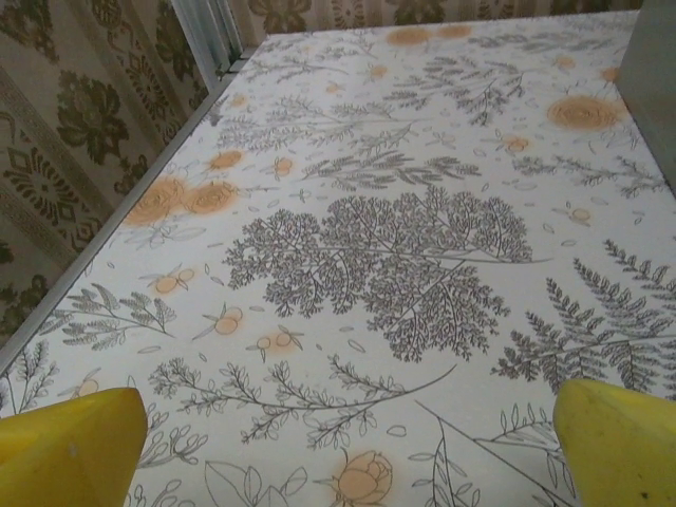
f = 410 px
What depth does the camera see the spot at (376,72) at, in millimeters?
roughly 338 mm
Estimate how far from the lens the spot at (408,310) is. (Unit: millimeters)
roughly 185 mm
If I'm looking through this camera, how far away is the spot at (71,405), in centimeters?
roughly 8.3 cm
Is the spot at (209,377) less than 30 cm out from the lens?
yes
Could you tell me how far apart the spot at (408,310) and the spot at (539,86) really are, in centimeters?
roughly 20.6 cm
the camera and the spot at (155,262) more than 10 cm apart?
yes
